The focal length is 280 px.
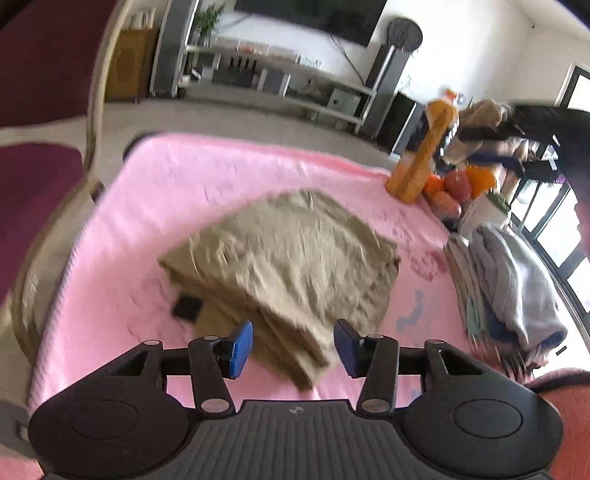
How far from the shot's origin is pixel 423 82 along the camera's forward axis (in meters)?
2.08

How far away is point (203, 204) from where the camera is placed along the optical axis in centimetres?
37.9

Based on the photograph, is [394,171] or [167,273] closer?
[167,273]

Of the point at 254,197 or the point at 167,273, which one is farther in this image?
the point at 254,197

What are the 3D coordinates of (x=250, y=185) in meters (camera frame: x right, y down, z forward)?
(-0.081, -0.131, 0.455)

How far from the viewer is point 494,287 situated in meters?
0.35

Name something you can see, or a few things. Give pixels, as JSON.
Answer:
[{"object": "folded khaki garment", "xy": [291, 258]}]

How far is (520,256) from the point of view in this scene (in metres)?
0.36

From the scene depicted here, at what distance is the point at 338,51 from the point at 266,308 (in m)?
2.52

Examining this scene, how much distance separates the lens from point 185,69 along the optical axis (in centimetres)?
166.8

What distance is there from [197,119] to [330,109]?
111.6cm

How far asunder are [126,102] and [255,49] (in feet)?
3.61

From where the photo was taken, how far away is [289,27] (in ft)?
5.40

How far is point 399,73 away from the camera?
1.90 m

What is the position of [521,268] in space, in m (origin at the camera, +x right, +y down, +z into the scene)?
(0.377, 0.011, 0.353)

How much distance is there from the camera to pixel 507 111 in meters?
1.15

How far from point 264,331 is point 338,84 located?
2.45 meters

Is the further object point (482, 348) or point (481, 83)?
point (481, 83)
